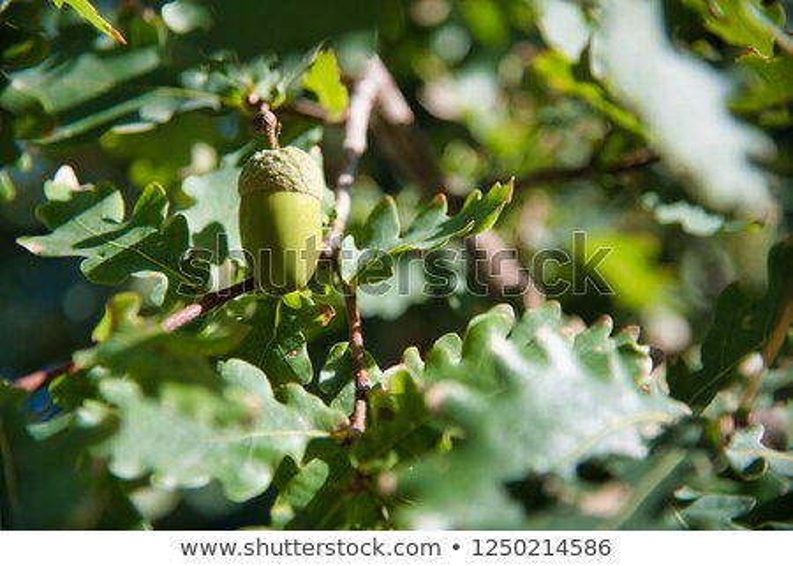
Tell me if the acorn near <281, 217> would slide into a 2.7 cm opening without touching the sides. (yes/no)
yes
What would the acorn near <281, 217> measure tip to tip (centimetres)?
2.9
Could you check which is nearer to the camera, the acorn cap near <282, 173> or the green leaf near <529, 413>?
green leaf
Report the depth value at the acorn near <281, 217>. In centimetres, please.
25.5
